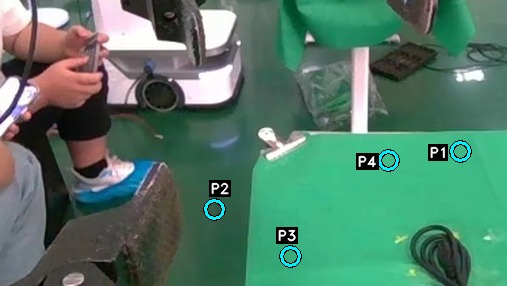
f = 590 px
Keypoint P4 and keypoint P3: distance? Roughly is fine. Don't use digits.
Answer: Twenty-four centimetres
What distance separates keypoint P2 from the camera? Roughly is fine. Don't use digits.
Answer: One hundred eighty centimetres
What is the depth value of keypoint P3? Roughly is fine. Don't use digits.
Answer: Seventy centimetres
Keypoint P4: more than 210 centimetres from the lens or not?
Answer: No
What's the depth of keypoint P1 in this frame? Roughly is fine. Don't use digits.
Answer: Eighty-four centimetres
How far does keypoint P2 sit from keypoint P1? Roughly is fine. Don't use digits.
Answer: One hundred six centimetres
